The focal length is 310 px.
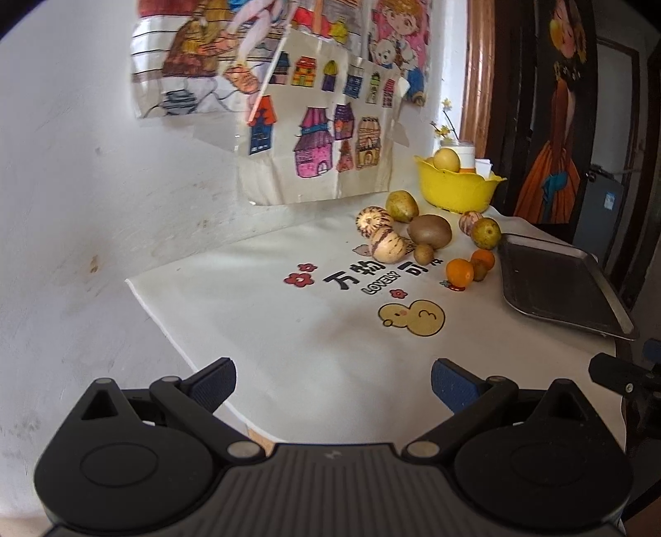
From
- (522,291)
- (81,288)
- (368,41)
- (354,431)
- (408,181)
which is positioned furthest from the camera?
(408,181)

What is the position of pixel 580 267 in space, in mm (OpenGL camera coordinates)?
(431, 32, -404)

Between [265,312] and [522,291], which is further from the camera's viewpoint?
[522,291]

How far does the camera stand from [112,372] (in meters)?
0.306

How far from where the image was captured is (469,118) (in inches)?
24.86

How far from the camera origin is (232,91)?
0.984 feet

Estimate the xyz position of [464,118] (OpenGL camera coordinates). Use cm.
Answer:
(33.2, 42.3, -64.0)

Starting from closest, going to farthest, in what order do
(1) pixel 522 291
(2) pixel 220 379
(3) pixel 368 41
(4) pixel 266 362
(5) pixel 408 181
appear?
(2) pixel 220 379
(4) pixel 266 362
(1) pixel 522 291
(3) pixel 368 41
(5) pixel 408 181

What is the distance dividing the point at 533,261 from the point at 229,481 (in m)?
0.520

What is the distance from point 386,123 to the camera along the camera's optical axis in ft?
1.752

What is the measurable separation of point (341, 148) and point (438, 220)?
19.7cm

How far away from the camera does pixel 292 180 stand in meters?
0.421

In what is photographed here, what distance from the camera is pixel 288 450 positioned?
0.187 ft

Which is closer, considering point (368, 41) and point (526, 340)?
point (526, 340)

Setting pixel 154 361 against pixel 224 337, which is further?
pixel 154 361

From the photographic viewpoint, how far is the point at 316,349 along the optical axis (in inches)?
9.19

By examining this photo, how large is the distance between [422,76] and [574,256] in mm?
511

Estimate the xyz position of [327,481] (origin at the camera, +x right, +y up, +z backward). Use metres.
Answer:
(-0.001, -0.035, -0.047)

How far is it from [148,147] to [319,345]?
26.9cm

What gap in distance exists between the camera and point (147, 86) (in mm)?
221

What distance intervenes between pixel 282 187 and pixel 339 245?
11.3 centimetres

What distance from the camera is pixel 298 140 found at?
40.4cm

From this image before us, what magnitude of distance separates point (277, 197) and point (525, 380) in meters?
0.358
